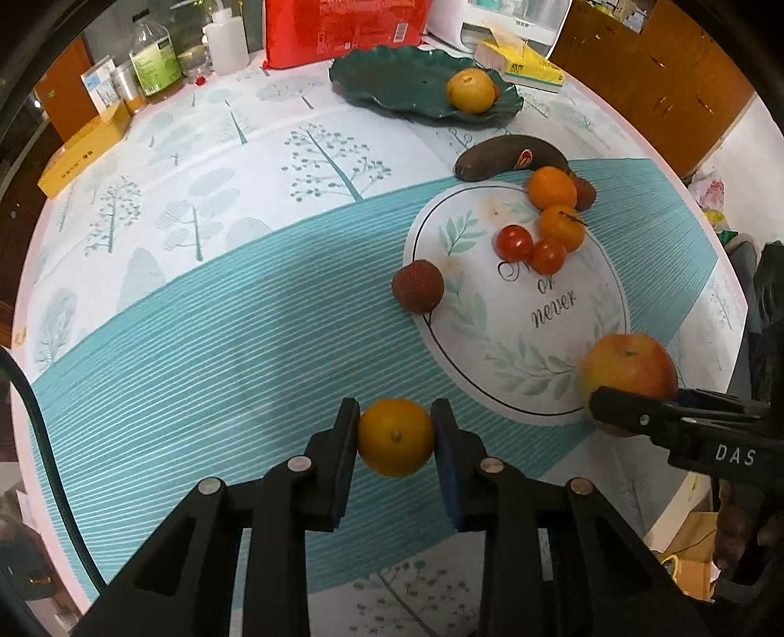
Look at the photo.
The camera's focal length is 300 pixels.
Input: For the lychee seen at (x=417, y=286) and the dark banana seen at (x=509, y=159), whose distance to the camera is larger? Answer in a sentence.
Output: The dark banana is farther.
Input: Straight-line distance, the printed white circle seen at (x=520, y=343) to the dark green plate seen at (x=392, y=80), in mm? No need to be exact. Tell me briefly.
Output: Estimated: 348 millimetres.
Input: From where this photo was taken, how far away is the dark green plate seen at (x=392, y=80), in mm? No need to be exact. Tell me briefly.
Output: 281 millimetres from the camera.
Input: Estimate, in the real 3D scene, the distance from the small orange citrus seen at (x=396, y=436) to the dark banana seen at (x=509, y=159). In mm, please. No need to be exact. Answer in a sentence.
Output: It's about 248 millimetres.
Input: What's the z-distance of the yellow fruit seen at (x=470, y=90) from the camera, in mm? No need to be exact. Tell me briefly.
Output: Looks like 232 millimetres.
